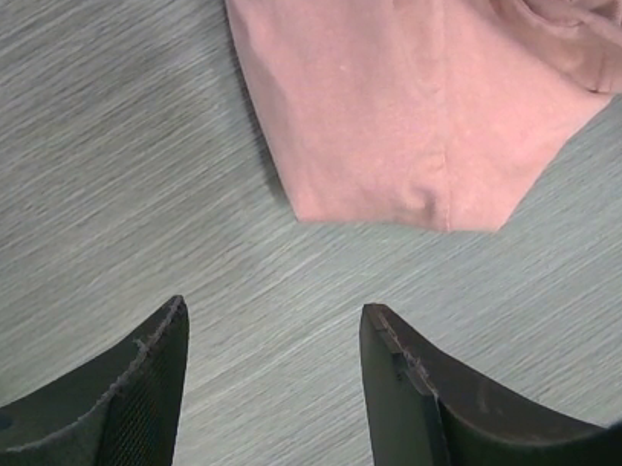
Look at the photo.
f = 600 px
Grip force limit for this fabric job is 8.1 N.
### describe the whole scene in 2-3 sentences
A soft pink cloth with a visible seam lies across the top of the view, running out of frame, with some folds at the upper right. The surface under it is grey with diagonal wood-like streaks. Dark gripper fingers reach in from the bottom corners, with nothing held between them.

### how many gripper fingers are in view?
There are two gripper fingers in view.

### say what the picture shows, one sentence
A pink piece of fabric, possibly a garment, lies on a grey streaked surface in front of a dark gripper.

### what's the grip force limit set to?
8.1 N

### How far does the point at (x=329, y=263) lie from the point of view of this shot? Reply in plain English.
The distance from the camera to the point at (x=329, y=263) is 31.4 cm.

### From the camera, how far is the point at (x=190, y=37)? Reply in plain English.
Seen from the camera, the point at (x=190, y=37) lies at a depth of 28.2 cm.

